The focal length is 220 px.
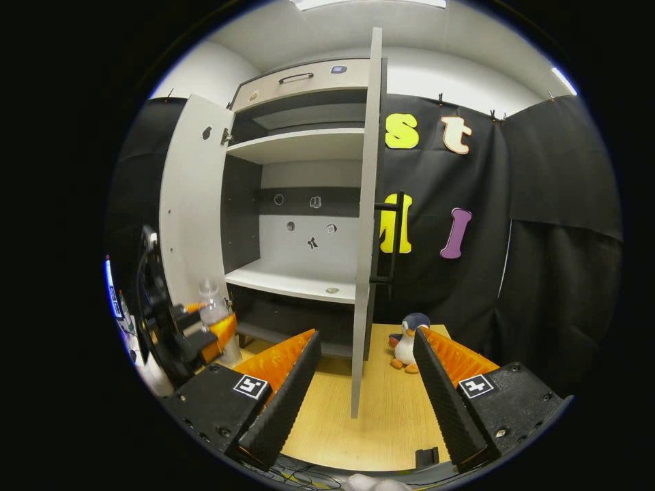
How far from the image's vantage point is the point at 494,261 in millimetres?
902

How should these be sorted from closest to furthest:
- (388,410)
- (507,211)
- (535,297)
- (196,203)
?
(388,410) < (196,203) < (535,297) < (507,211)

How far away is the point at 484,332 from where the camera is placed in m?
0.959

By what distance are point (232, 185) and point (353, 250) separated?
1.667 feet

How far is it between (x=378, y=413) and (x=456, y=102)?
5.370ft

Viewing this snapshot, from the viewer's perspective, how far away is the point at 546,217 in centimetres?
61.1

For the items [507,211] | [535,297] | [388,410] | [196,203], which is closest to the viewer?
[388,410]

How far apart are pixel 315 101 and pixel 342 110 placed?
102mm

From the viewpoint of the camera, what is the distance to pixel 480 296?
94.7 centimetres

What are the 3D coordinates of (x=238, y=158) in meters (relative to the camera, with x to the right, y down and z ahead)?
(-0.335, -0.353, 0.679)

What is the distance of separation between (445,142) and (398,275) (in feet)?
2.686

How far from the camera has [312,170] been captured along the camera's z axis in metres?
0.754

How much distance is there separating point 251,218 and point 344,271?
1.420 feet

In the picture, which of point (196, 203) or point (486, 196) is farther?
point (486, 196)

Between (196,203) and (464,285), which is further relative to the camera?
(464,285)

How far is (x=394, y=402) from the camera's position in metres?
0.449

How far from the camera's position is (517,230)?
2.668 feet

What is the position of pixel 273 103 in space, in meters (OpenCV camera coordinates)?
(-0.192, -0.497, 0.523)

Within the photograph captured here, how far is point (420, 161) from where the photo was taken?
893 mm

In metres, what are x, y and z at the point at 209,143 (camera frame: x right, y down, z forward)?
(-0.385, -0.354, 0.526)

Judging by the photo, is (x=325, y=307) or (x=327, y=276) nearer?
(x=327, y=276)

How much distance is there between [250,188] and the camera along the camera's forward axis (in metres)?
0.784

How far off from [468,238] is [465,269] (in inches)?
7.30
